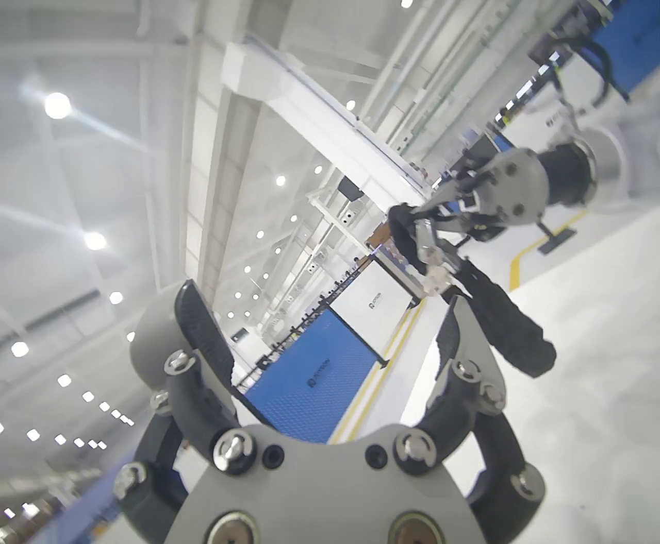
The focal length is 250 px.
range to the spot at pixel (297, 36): 492 cm.
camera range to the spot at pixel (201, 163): 605 cm.
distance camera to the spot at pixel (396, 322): 353 cm.
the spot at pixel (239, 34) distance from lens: 404 cm.
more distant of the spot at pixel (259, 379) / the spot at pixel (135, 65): The spot at pixel (135, 65).
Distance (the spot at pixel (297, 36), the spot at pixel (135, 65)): 335 cm.
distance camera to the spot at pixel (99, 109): 463 cm.
